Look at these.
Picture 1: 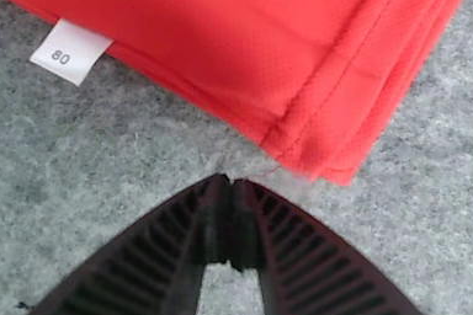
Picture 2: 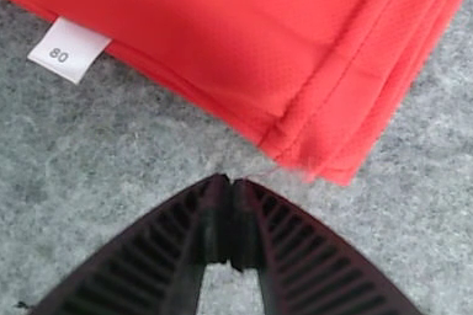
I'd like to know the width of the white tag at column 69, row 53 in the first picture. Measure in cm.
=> 1.6 centimetres
